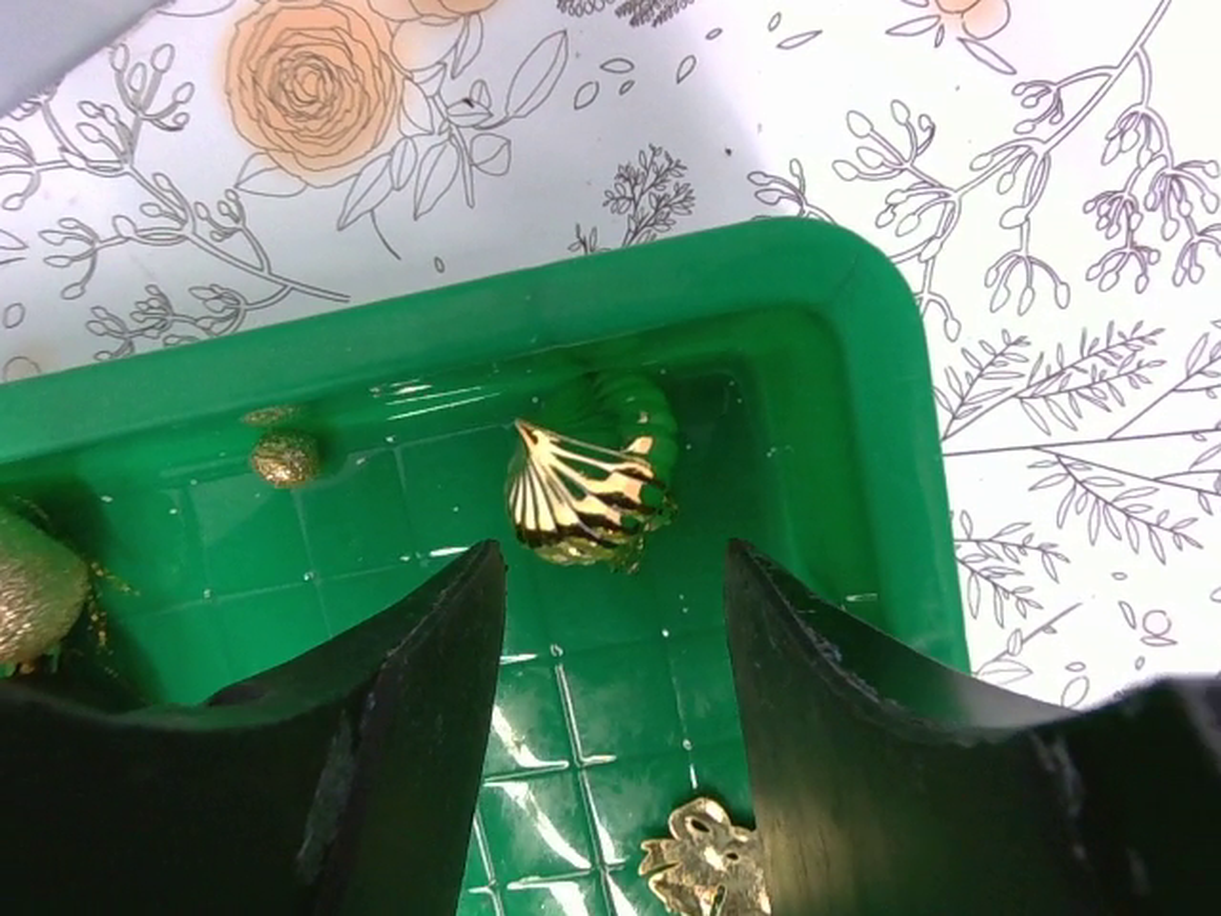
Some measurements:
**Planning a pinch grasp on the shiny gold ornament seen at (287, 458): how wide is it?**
1.4 cm

